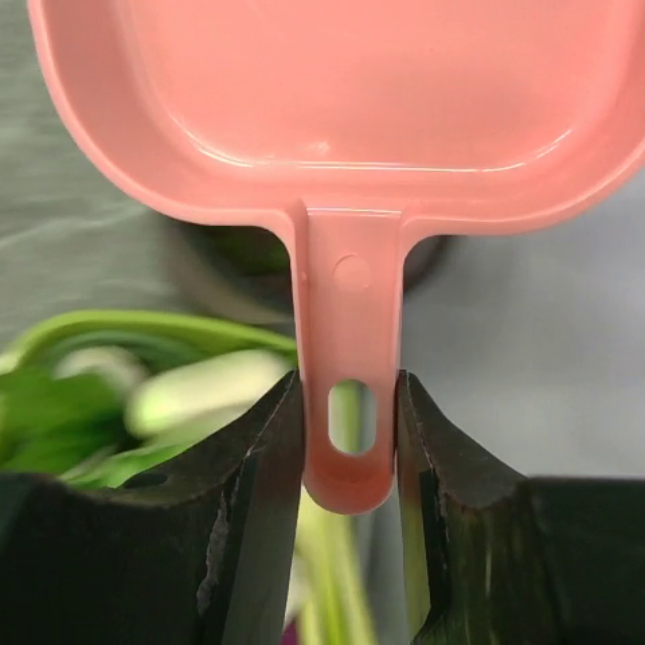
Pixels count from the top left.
Do you know how wide the thin pink handle near column 350, row 255 is?
Answer: 25 mm
